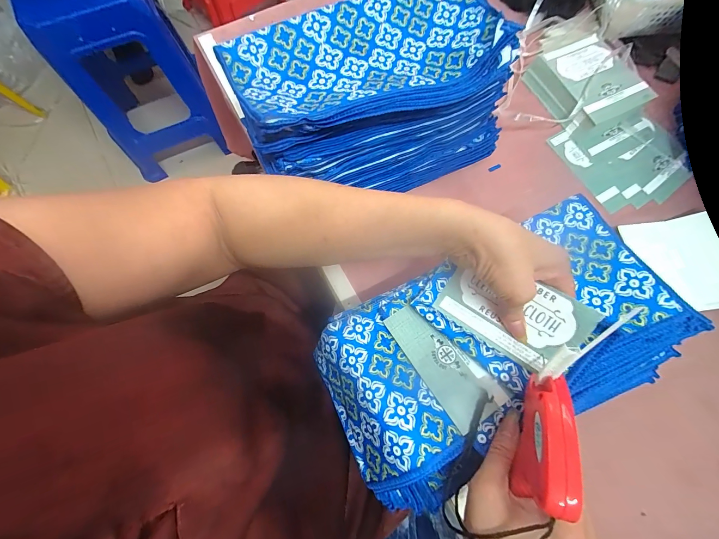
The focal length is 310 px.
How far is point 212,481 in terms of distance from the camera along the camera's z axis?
0.645 ft

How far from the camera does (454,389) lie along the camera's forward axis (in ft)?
0.92

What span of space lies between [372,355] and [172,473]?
167mm

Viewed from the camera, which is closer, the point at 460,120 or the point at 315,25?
the point at 315,25

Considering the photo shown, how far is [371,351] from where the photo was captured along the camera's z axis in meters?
0.29

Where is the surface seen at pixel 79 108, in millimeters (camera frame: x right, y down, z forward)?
(-1210, -697, 1335)

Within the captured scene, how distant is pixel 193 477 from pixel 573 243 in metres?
0.38

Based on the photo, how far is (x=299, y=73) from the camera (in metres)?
0.34

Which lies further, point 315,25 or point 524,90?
point 524,90

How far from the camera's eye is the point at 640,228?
1.446 feet

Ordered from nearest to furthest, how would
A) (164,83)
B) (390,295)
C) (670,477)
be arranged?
(390,295)
(670,477)
(164,83)

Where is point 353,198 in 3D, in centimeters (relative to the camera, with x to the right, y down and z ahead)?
(-0.5, -5.6, 24.6)

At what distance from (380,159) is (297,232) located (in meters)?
0.20

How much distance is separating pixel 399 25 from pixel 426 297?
322 millimetres

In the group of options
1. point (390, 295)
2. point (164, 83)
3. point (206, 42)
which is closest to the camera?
point (390, 295)

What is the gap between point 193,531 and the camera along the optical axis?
0.587 feet

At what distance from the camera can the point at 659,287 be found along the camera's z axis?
0.29m

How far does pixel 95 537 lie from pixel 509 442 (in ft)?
0.88

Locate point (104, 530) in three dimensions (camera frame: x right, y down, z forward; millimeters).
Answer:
(-125, 128, 152)

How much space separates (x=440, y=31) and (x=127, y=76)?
4.751 ft

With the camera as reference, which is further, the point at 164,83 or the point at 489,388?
the point at 164,83

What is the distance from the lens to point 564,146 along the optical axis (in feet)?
1.61

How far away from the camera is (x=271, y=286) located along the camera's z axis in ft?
1.62
